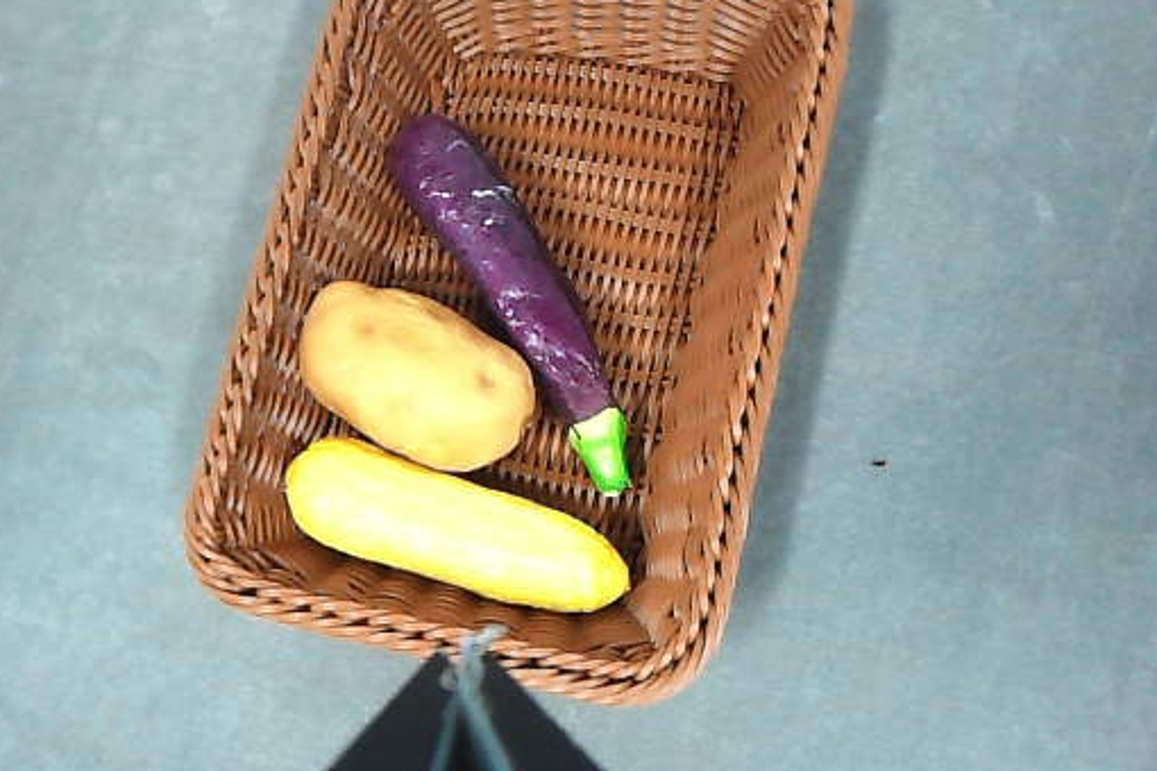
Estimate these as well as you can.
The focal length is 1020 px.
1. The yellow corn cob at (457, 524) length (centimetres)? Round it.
13
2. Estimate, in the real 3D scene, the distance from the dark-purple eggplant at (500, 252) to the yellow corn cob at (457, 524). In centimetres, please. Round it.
10
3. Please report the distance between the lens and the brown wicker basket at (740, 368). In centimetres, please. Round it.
35
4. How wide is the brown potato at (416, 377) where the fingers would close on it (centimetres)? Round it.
6
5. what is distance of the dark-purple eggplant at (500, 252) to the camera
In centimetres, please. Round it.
38
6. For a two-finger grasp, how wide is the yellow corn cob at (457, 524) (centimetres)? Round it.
4
